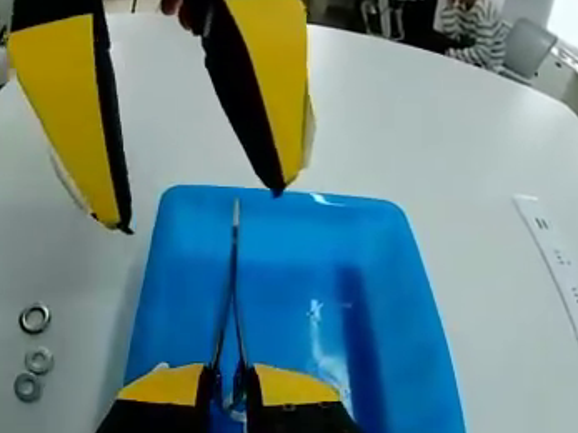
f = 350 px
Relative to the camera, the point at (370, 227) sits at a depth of 18.5 cm.
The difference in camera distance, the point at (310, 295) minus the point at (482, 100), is -30.5 cm.
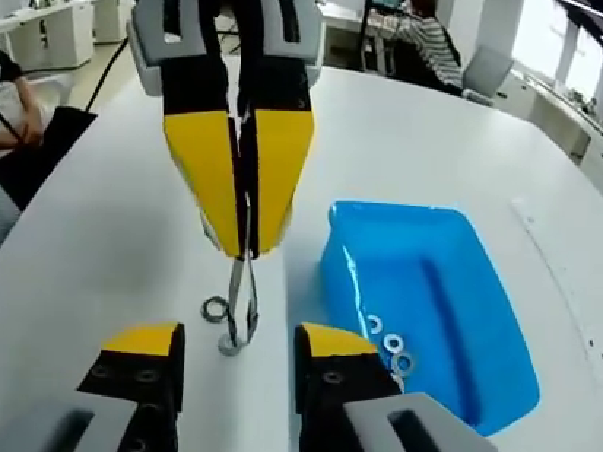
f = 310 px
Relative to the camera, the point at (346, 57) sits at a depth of 238.8 cm.
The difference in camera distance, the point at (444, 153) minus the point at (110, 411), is 37.9 cm.
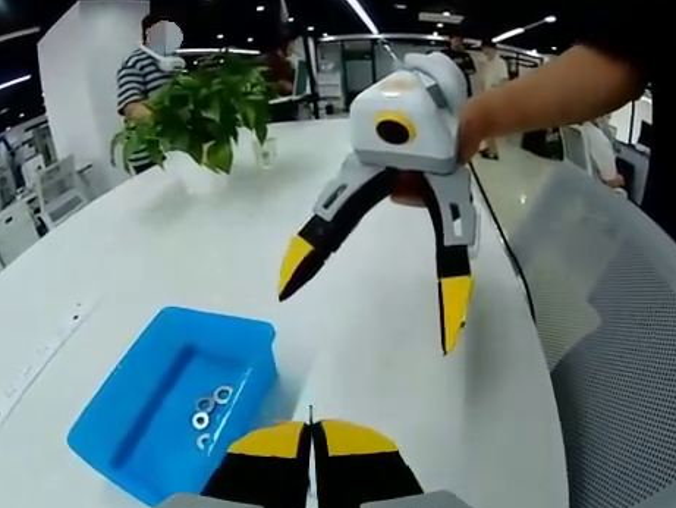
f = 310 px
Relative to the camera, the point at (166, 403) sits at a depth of 22.4 cm.
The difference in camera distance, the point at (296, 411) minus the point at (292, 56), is -156.0 cm.
